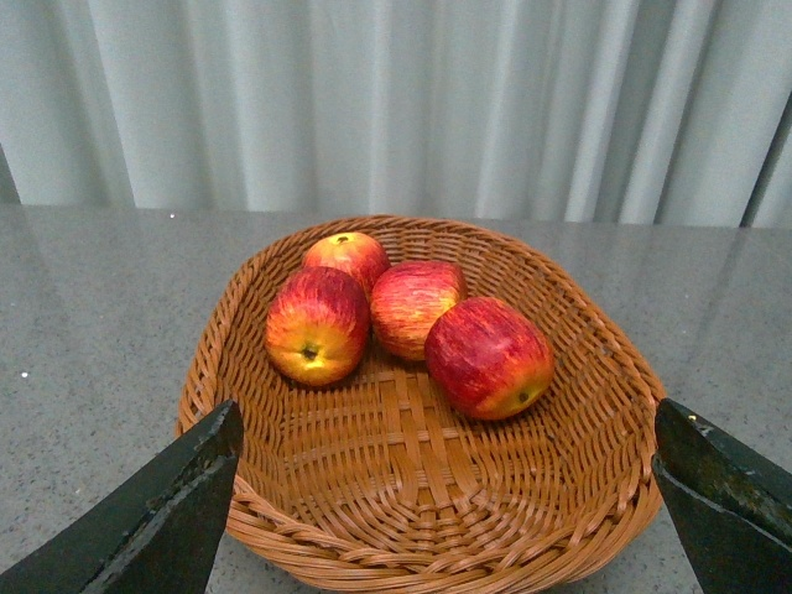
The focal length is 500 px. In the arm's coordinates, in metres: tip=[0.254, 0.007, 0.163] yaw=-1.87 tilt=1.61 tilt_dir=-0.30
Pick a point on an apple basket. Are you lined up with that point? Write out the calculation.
Apple basket: pixel (373, 507)
Spot straight below the gripper: below the picture
Gap right in the picture ~ -0.014 m
Gap up in the picture ~ 0.088 m
Picture right, in the arm's axes = (cos(yaw), sin(yaw)) = (cos(-1.87), sin(-1.87)) = (-0.295, -0.956)
Picture up, in the arm's axes = (-sin(yaw), cos(yaw)) = (0.956, -0.295)
Move = gap right * picture right + gap up * picture up = -0.014 * (-0.295, -0.956) + 0.088 * (0.956, -0.295) = (0.088, -0.013) m
Target = tip + move = (0.254, 0.007) + (0.088, -0.013) = (0.342, -0.006) m
Length of the move = sqrt(0.088**2 + (-0.013)**2) = 0.089 m
Lined up (within 0.02 m)? 0.089 >= 0.02, so no
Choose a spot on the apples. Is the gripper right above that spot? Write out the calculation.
Apples: pixel (489, 357)
Spot straight below the gripper: below the picture
Gap right in the picture ~ 0.044 m
Gap up in the picture ~ 0.141 m
Picture right, in the arm's axes = (cos(yaw), sin(yaw)) = (cos(-1.87), sin(-1.87)) = (-0.295, -0.956)
Picture up, in the arm's axes = (-sin(yaw), cos(yaw)) = (0.956, -0.295)
Move = gap right * picture right + gap up * picture up = 0.044 * (-0.295, -0.956) + 0.141 * (0.956, -0.295) = (0.122, -0.084) m
Target = tip + move = (0.254, 0.007) + (0.122, -0.084) = (0.376, -0.077) m
Length of the move = sqrt(0.122**2 + (-0.084)**2) = 0.148 m
Lined up (within 0.02 m)? 0.148 >= 0.02, so no
